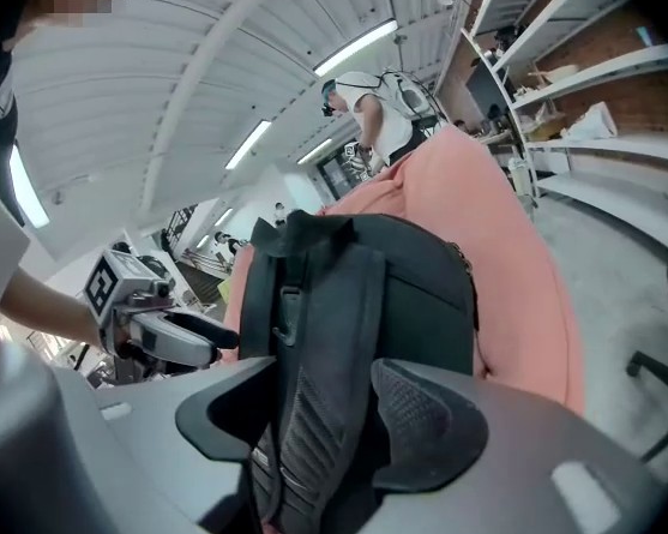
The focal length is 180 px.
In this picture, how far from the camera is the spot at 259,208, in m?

4.689 metres

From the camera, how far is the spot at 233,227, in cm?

485.4 centimetres

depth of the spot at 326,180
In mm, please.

5408 millimetres

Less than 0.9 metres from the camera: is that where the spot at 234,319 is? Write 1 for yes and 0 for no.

1

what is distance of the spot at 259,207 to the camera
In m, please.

4.682 metres

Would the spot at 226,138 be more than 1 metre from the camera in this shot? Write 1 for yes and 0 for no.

1

